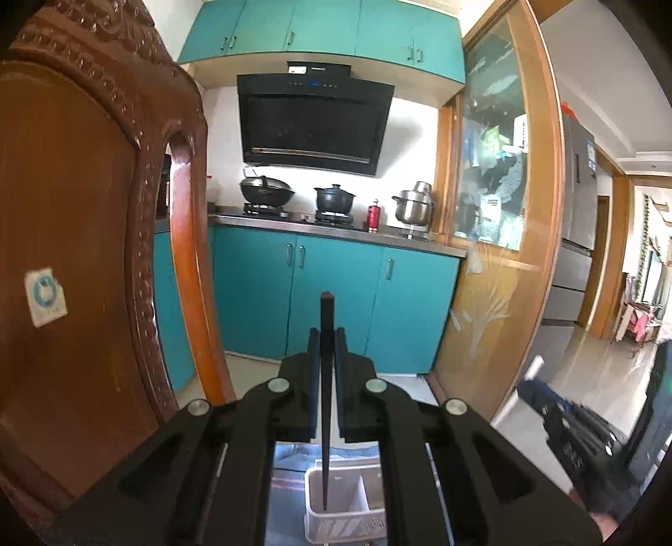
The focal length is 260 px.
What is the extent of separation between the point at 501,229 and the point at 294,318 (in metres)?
1.101

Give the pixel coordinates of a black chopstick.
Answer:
(326,378)

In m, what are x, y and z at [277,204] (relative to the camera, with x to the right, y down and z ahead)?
(-0.265, -0.373, 1.397)

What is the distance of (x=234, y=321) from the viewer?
4.344ft

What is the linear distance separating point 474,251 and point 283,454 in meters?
1.216

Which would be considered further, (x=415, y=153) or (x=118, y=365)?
(x=415, y=153)

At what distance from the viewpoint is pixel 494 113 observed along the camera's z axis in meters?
0.915

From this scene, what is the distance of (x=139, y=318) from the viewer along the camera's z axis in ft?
0.469

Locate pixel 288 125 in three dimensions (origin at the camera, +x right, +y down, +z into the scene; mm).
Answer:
(-226, -891, 1397)

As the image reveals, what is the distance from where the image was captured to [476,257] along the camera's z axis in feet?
3.714

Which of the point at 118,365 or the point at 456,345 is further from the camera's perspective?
the point at 456,345

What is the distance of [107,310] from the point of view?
112mm

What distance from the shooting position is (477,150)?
3.733 feet

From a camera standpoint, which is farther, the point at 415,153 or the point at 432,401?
the point at 415,153

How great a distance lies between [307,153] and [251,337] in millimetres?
1170

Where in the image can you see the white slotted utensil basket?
(336, 521)

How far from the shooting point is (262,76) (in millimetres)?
1130

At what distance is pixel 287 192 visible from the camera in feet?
4.577

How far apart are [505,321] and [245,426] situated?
106.9 centimetres
